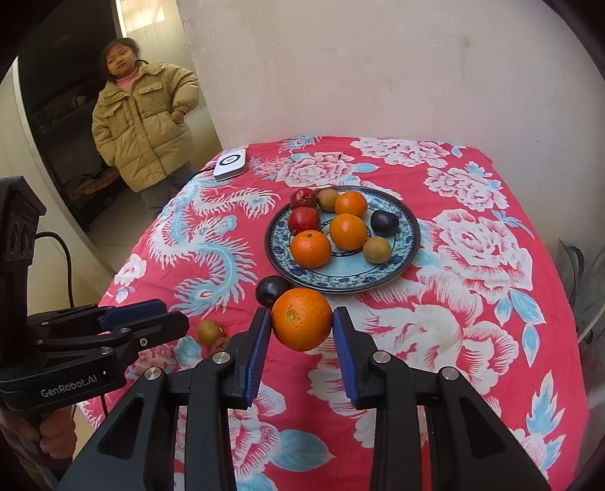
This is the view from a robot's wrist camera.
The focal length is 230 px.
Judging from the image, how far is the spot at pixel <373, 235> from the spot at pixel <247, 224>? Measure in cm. 14.6
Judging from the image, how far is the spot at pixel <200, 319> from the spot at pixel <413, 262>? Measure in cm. 19.7
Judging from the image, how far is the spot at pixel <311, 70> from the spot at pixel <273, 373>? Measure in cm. 44.3
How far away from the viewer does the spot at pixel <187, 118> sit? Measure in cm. 128.7
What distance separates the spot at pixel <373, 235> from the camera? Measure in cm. 21.8
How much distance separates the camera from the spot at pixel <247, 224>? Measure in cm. 27.1
